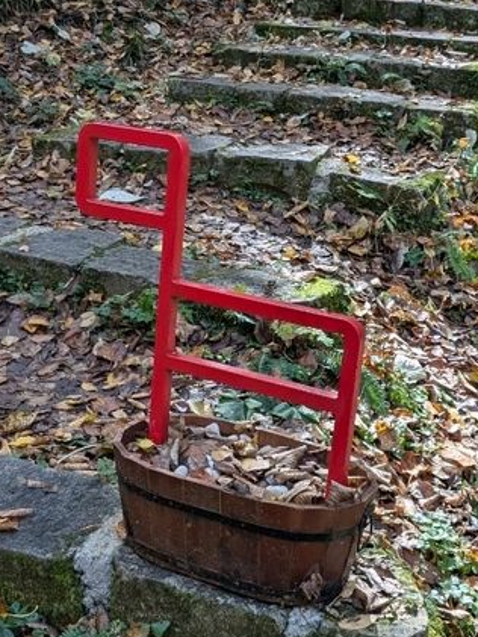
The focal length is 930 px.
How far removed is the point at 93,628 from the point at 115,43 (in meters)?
4.65

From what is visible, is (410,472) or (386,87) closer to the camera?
(410,472)

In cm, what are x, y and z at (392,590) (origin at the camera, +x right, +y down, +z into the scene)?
(36, 64, 223)

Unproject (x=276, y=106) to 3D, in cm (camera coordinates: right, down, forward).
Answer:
(22, -127, 551)

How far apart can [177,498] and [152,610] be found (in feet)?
1.17

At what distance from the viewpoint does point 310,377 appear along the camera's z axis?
3.19m

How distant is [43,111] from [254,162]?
59.5 inches

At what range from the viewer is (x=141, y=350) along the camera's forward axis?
3.39 metres

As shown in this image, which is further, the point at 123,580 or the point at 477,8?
the point at 477,8

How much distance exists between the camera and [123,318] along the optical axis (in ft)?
11.6

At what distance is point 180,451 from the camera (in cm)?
224

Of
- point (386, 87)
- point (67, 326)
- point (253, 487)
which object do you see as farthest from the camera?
point (386, 87)

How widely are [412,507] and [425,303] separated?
1425 mm

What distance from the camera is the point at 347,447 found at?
2048 millimetres

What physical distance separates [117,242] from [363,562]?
6.78 feet

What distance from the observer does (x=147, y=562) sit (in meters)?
2.27

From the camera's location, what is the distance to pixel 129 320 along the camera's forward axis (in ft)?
11.5

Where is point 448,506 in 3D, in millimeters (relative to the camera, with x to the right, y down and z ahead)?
(683, 609, 3067)

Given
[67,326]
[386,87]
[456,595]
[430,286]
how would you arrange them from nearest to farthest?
[456,595]
[67,326]
[430,286]
[386,87]

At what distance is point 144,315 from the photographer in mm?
3480

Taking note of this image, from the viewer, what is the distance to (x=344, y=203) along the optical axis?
14.7ft

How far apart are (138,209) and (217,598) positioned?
0.91 m
